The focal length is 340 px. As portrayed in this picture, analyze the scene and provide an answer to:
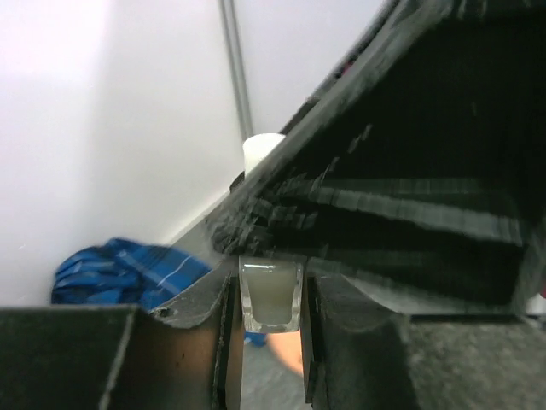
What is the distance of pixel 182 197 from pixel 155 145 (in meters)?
0.16

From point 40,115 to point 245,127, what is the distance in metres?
0.52

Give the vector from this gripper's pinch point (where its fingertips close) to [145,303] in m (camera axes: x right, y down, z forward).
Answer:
(-0.242, 0.160, 0.461)

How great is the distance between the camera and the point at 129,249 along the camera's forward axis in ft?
2.24

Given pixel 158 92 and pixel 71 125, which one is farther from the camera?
pixel 158 92

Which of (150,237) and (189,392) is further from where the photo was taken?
(150,237)

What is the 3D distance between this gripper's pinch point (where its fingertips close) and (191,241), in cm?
68.4

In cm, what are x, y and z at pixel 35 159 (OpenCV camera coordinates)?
(-40.0, -7.7, 54.4)

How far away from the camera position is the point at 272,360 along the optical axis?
56.8cm

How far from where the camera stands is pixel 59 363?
3.1 centimetres

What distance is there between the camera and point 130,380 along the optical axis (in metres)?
0.04

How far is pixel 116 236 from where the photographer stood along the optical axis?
0.72 m

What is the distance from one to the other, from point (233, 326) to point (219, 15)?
2.686ft

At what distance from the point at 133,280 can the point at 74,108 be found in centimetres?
32.2

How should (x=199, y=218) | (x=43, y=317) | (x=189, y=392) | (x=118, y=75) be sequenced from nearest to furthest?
(x=43, y=317)
(x=189, y=392)
(x=118, y=75)
(x=199, y=218)

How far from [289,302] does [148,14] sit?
0.69 m

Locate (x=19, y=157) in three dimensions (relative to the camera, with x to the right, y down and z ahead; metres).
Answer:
(-0.412, -0.077, 0.525)

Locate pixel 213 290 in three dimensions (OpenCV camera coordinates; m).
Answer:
(-0.018, 0.023, 0.091)

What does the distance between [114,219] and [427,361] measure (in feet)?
2.50

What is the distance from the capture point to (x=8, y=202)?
53.4 centimetres

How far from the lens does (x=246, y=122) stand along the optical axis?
3.096ft

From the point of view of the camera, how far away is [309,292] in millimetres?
100

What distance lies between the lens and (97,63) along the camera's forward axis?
0.57m

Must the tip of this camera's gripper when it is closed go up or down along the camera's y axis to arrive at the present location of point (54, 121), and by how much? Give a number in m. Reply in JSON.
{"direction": "up", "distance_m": 0.159}

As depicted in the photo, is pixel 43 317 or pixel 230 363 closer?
pixel 43 317

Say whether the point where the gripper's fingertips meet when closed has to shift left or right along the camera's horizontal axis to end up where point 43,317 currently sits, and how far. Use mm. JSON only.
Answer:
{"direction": "left", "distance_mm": 22}

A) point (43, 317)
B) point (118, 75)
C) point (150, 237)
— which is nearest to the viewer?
point (43, 317)
